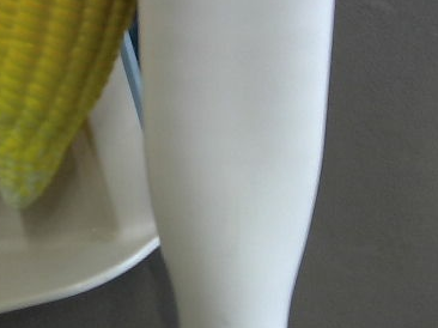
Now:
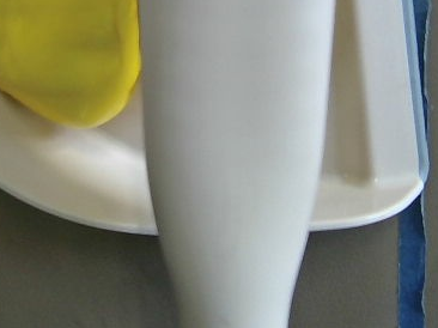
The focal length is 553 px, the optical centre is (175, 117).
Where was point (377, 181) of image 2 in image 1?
hidden
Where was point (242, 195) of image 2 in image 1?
moved
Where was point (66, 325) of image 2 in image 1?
out of view
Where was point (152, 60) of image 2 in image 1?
moved
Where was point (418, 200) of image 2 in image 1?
hidden
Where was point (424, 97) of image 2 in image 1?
hidden
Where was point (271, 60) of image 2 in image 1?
moved
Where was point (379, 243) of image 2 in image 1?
hidden
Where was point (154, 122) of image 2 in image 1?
moved
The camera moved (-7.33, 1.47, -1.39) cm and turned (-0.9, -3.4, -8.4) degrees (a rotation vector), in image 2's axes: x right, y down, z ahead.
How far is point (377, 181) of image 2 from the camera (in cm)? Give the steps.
In image 1: hidden, so can't triangulate
Depth by eye ≈ 21.4 cm
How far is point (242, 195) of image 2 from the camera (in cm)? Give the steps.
In image 1: it moved, so can't triangulate
Depth by eye ≈ 9.5 cm
